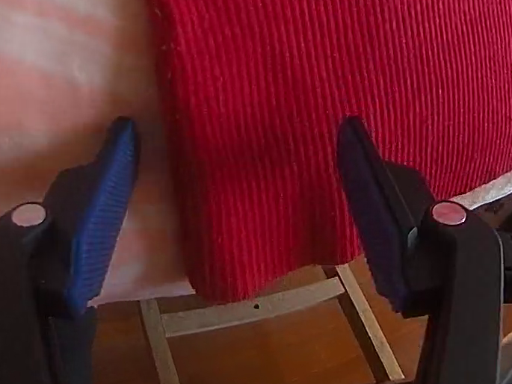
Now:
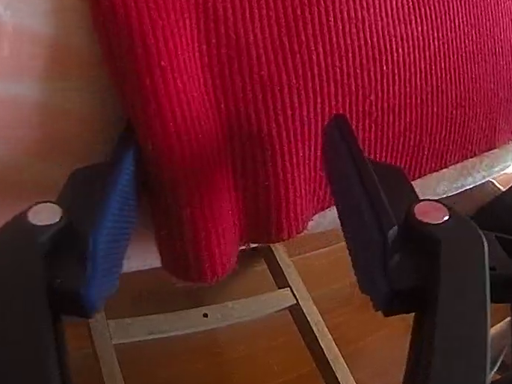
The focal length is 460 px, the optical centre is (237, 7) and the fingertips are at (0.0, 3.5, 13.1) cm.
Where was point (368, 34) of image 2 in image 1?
[424, 61]
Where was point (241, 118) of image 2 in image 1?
[305, 155]
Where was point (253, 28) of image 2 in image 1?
[318, 69]
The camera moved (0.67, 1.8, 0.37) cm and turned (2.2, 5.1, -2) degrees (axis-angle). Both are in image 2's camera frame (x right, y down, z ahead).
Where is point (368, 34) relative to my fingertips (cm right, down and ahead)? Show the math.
In image 1: (424, 61)
Lens distortion: noticeable, but triangulation still works here
With the camera's turn undone = (424, 61) rotated by (-2.2, -5.1, 2) degrees = (376, 83)
Disparity in y = 83 - 34 = 49 px
Pixels from centre = 83 - 7 = 76 px
Depth = (focal length · move down - pixels from centre · move ahead) / disparity = (460 · 1.8 - 76 · 0.37) / 49 = (828 - 28.12) / 49 = 799.88 / 49 = 16.3 cm
Right of the camera ≈ 4.8 cm
Down from the camera ≈ 1.0 cm
From the fingertips = (right, down, depth) - fingertips = (4.8, 1.0, 16.3) - (0.0, 3.5, 13.1) = (4.8, -2.5, 3.2) cm
Would closing now pinch that exact spot? no
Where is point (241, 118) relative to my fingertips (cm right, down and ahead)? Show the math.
In image 1: (305, 155)
Lens distortion: too large to triangulate
Depth ≈ 12.6 cm
Right of the camera = (x - centre x) · depth / focal length = (241 - 237) · 12.6 / 460 = 0.1 cm
Down from the camera = (y - centre y) · depth / focal length = (118 - 7) · 12.6 / 460 = 3.0 cm
From the fingertips = (right, down, depth) - fingertips = (0.1, 3.0, 12.6) - (0.0, 3.5, 13.1) = (0.1, -0.5, -0.5) cm
Would closing now pinch that exact spot? yes
